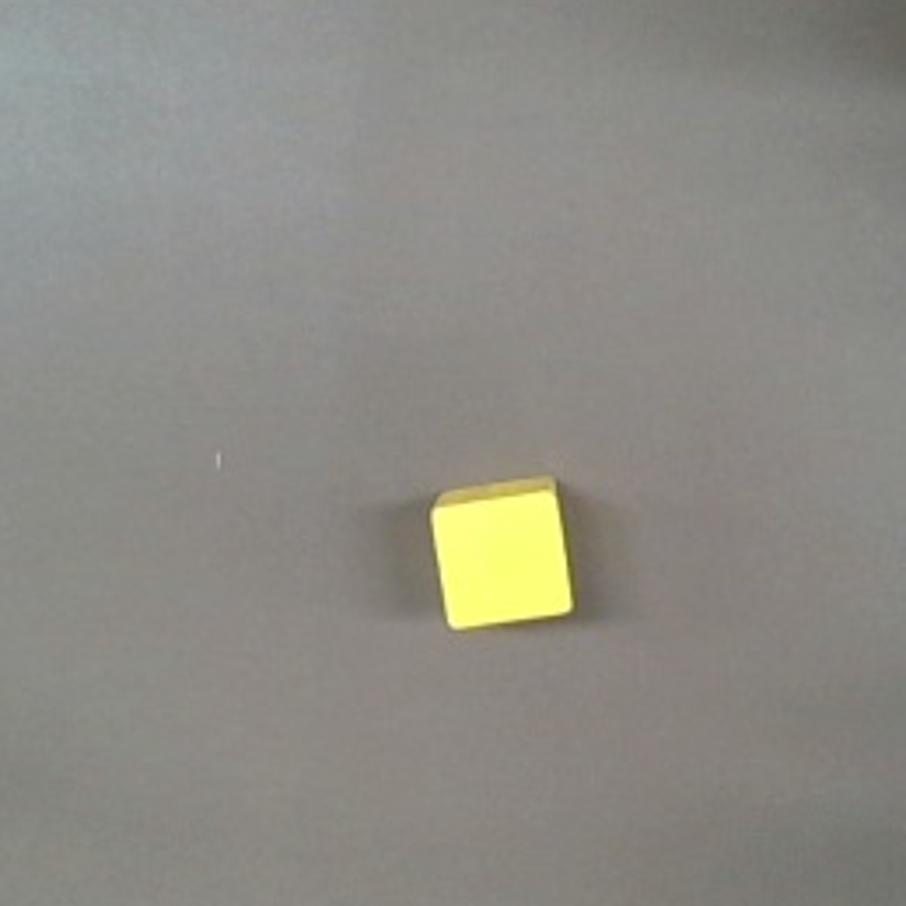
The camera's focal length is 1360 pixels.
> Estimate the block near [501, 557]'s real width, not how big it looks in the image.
0.053 metres
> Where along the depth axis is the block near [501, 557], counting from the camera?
0.532 metres
